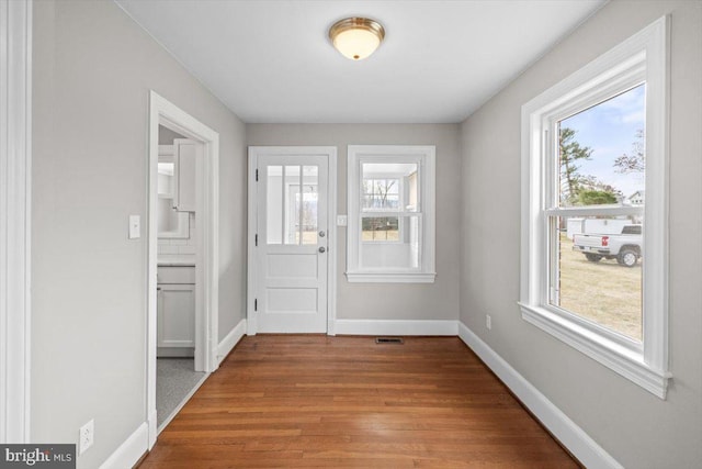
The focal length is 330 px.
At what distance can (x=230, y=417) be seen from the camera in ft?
7.16

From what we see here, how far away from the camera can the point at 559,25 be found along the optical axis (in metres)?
1.82

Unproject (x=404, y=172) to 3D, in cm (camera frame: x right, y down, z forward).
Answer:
(60, -69, 374)

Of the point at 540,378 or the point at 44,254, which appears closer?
the point at 44,254

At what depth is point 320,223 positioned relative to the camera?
3.71 m

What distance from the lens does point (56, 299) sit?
51.8 inches

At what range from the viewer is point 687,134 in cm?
125

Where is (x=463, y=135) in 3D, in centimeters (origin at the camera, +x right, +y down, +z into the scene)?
(121, -106, 358)

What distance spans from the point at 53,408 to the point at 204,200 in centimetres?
174

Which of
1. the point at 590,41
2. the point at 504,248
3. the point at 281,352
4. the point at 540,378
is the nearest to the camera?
the point at 590,41

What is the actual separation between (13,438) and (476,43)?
279 centimetres

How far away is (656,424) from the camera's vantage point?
1.38 meters

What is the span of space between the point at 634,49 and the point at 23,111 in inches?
95.2

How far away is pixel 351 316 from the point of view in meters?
3.72

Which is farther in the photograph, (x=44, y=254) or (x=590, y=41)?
(x=590, y=41)

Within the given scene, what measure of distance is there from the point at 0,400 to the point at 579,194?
9.11ft

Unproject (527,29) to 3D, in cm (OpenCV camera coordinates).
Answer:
(98, -114, 185)

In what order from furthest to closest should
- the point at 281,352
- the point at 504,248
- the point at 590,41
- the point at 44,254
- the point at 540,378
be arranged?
the point at 281,352 > the point at 504,248 > the point at 540,378 > the point at 590,41 > the point at 44,254

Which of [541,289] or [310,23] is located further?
[541,289]

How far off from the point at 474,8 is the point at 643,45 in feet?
2.47

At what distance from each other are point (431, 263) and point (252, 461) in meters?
2.54

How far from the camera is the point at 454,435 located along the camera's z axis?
79.0 inches

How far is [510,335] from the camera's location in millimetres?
2578
